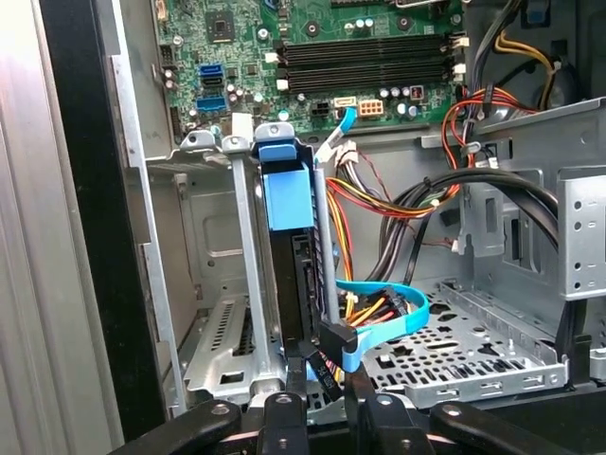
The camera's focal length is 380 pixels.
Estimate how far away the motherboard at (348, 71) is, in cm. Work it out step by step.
True span ≈ 23.2 cm
Endpoints: (162, 71), (456, 71)
Span in pixels = 456 - 162 = 294 px
Distance from the camera = focal length · true span / span in pixels = 380 · 23.2 / 294 = 30.0 cm
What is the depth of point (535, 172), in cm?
24.4
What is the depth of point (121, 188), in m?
0.15
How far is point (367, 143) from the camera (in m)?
0.33
